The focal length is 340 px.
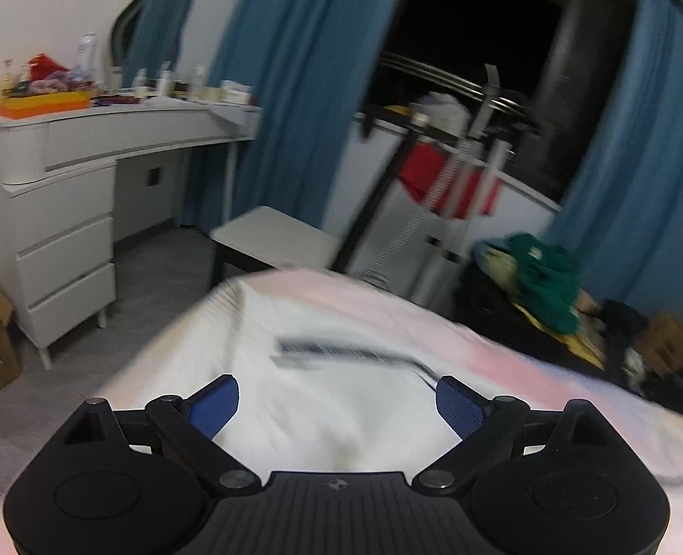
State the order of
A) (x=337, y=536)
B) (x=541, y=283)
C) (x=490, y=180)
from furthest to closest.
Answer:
(x=541, y=283)
(x=490, y=180)
(x=337, y=536)

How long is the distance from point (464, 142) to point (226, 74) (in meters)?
1.306

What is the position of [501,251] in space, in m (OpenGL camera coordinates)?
(0.722, 0.123, -1.423)

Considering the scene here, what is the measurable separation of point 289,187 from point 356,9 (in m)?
1.004

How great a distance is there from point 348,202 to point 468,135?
0.850m

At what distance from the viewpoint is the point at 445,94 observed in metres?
1.914

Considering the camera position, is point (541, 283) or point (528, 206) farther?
point (528, 206)

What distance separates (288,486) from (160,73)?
1683 mm

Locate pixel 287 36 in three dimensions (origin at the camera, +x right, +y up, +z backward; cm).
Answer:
(-26.3, 121.4, -139.2)

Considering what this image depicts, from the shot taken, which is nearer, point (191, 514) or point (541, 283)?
point (191, 514)

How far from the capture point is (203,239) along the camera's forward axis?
6.093ft

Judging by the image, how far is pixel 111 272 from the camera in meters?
1.000

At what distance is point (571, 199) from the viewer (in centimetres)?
134.9

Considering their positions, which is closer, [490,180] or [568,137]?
[490,180]

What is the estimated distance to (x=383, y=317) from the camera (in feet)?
1.569

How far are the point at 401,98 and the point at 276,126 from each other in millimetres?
915

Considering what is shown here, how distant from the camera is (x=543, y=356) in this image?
1064 millimetres

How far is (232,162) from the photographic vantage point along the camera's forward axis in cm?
159.6

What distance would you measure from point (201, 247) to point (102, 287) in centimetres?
82.8

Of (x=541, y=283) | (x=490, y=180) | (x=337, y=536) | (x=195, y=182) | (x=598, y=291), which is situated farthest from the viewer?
(x=195, y=182)

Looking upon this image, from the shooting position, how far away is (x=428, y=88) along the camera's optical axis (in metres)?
1.923

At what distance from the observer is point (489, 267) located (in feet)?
4.562

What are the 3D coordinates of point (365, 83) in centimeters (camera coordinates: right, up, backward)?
(11.5, 93.6, -146.0)
